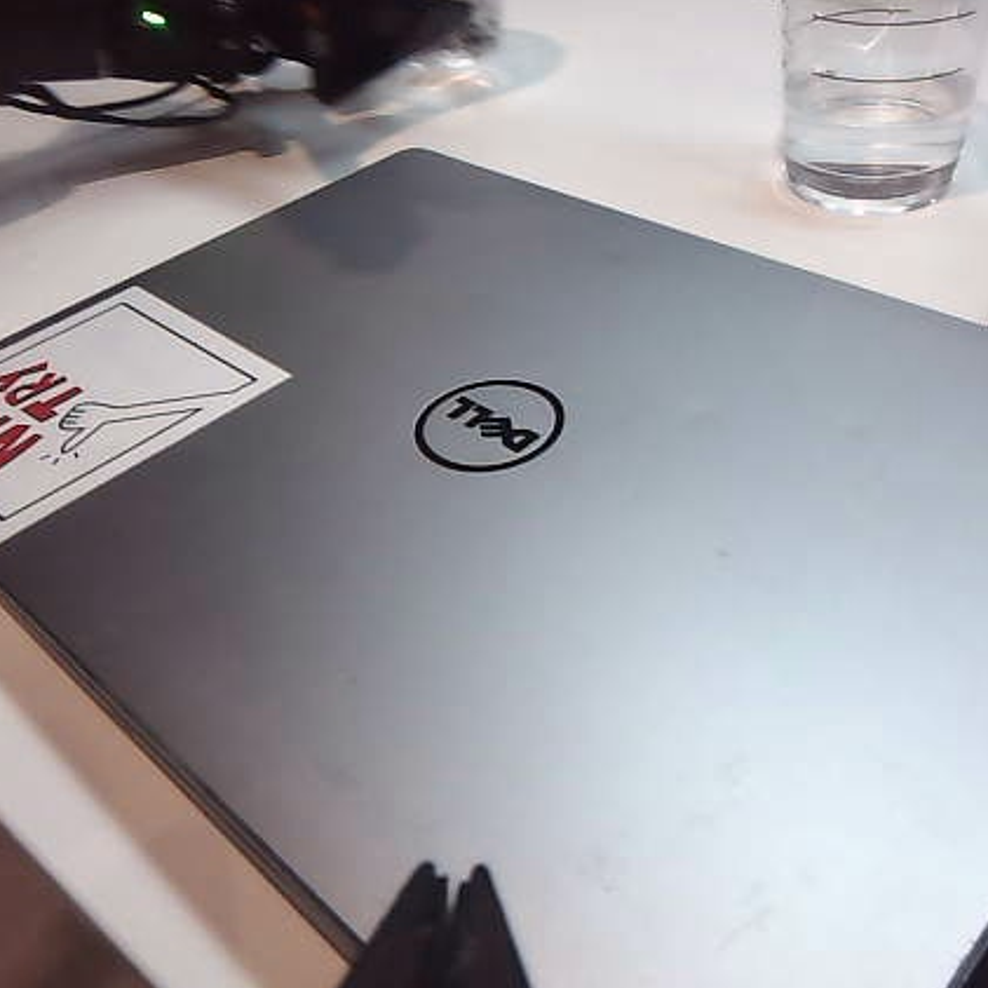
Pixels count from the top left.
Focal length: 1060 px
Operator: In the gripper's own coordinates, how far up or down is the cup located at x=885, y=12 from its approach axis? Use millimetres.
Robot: up by 33 mm
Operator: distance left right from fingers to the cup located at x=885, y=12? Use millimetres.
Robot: right by 109 mm
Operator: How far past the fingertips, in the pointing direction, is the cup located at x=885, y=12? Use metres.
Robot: approximately 0.322 m
